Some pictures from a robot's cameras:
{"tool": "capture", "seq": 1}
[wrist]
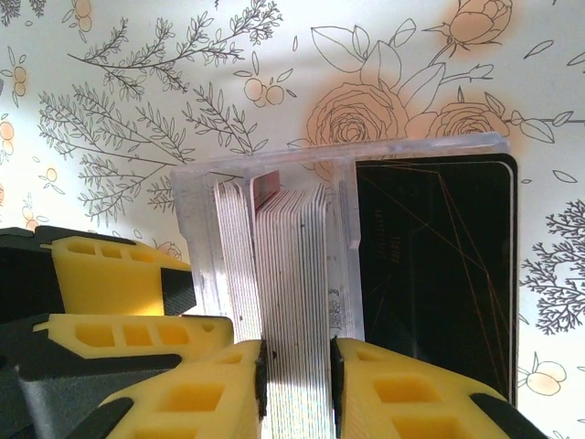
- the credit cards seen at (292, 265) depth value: 8.9 centimetres
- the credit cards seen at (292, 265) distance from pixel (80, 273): 9.6 centimetres
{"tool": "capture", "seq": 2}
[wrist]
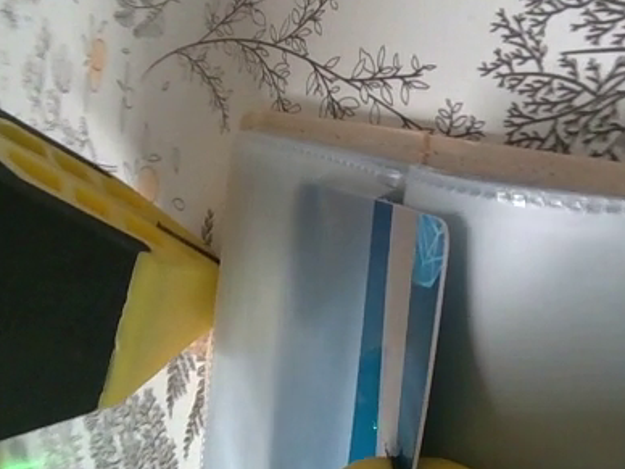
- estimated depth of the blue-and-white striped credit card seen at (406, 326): 9.5 centimetres
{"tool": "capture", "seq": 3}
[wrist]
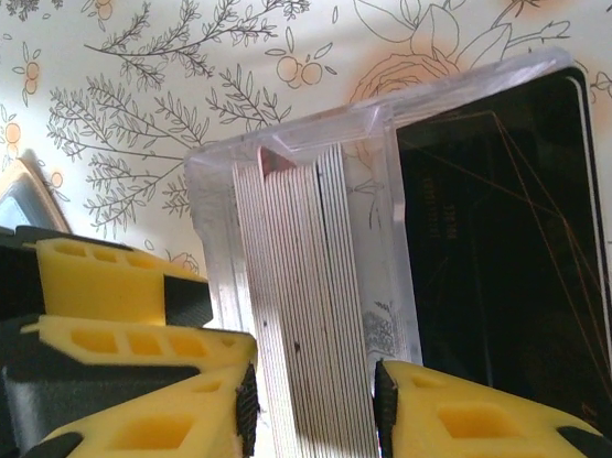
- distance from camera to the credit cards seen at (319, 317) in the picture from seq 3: 10.6 centimetres
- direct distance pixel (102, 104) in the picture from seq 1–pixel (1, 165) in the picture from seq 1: 9.7 centimetres
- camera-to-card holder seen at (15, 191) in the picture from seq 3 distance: 23.6 centimetres
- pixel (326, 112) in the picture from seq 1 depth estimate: 14.6 centimetres
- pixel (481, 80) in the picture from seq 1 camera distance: 12.4 centimetres
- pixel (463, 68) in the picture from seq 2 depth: 10.6 centimetres
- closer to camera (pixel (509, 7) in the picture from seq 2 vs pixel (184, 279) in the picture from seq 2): pixel (509, 7) in the picture from seq 2
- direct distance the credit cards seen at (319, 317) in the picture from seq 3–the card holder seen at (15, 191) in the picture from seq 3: 21.3 centimetres
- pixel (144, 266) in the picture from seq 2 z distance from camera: 12.4 centimetres
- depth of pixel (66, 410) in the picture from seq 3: 8.4 centimetres
